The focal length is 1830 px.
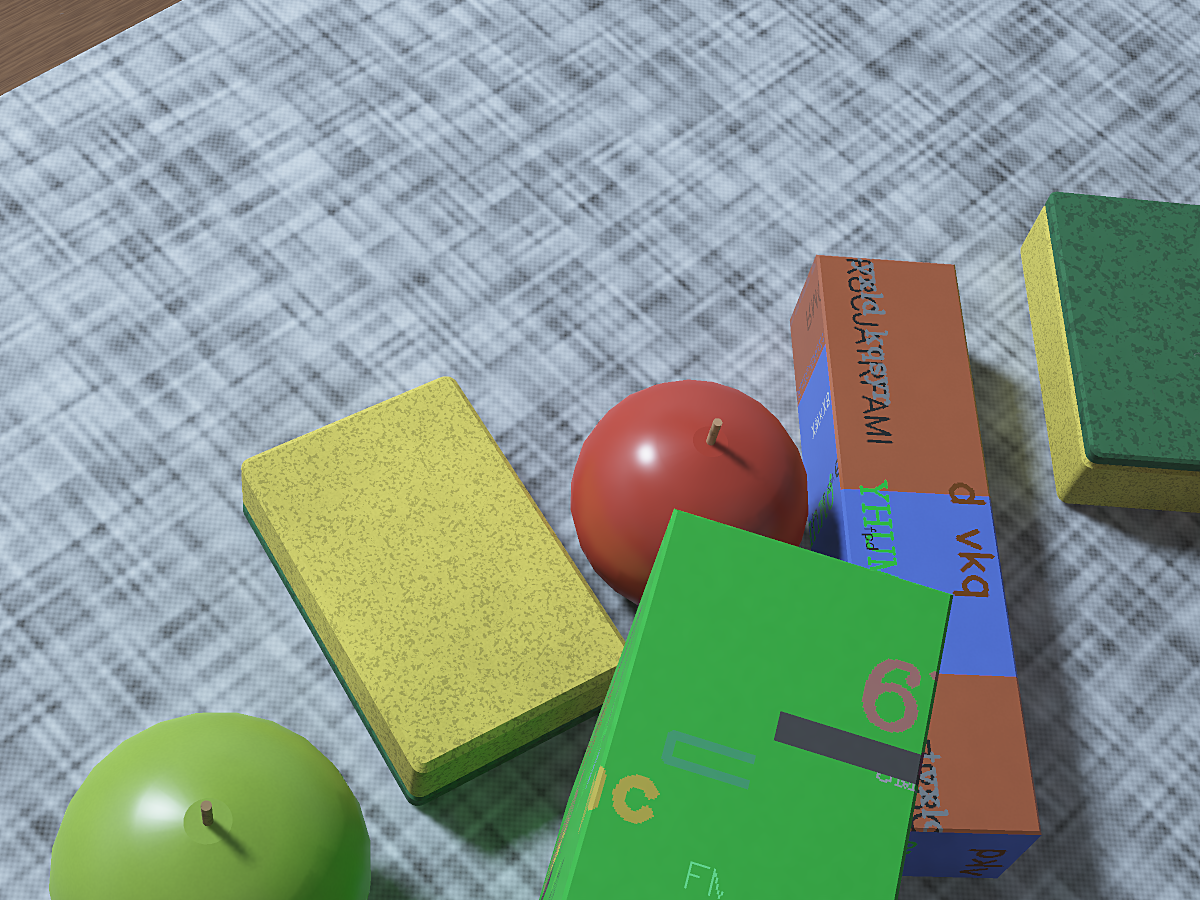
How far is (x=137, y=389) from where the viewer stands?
562 mm

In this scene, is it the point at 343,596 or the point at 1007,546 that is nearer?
the point at 343,596

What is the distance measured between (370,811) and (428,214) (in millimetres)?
209

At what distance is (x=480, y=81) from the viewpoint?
2.122ft

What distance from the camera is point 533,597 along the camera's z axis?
1.684ft

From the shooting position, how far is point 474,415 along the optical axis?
542mm

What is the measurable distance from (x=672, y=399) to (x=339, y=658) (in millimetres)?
118

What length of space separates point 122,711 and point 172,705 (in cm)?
1.4

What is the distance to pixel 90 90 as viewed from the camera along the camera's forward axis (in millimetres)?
620

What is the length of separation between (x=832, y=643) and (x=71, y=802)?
0.197m

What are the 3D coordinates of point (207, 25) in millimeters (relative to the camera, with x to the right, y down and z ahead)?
(-137, -149, 642)

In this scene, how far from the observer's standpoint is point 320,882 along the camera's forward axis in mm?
430

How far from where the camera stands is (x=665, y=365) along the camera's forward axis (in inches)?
23.43

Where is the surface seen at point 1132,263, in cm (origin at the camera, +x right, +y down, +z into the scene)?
(17.5, -6.1, 60.4)

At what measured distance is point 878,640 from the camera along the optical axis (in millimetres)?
362

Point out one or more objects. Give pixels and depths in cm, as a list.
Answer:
- box [919,528]: 53.2 cm

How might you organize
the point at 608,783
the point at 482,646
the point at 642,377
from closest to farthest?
the point at 608,783, the point at 482,646, the point at 642,377

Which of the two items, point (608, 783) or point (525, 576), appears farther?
point (525, 576)
